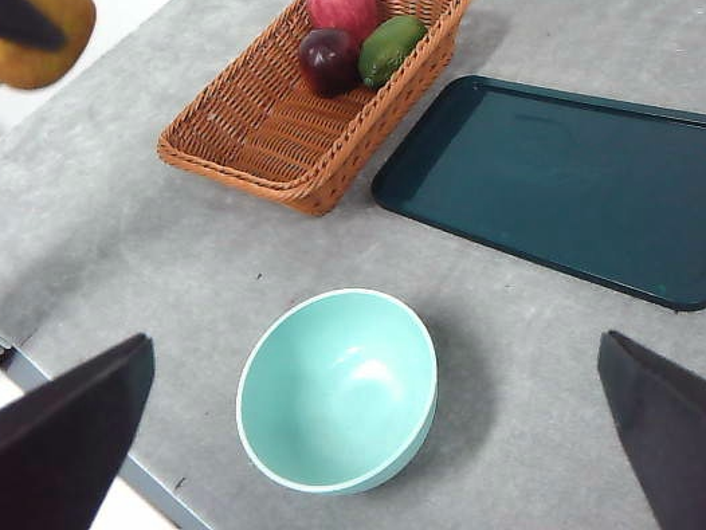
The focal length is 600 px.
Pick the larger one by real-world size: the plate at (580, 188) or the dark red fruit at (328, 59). the plate
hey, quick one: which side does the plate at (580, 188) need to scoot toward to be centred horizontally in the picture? left
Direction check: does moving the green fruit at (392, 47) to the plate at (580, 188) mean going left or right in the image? right
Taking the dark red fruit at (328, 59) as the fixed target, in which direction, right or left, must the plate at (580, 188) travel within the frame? left
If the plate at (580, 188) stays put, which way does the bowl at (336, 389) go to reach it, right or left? right
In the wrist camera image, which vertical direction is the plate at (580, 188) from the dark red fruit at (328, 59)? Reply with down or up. down
